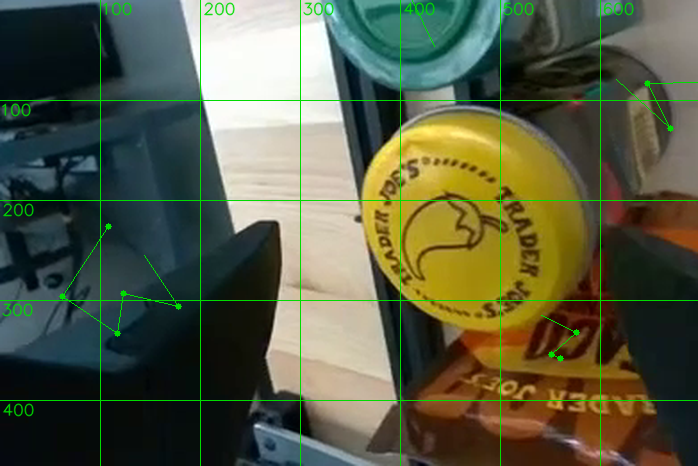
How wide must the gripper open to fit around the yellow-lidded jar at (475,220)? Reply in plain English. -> A gripper closing on the yellow-lidded jar at (475,220) needs an opening of about 46 mm.
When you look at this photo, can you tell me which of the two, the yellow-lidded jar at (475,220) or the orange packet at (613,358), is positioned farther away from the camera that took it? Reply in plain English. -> Comparing the orange packet at (613,358) and the yellow-lidded jar at (475,220), the more distant object is the orange packet.
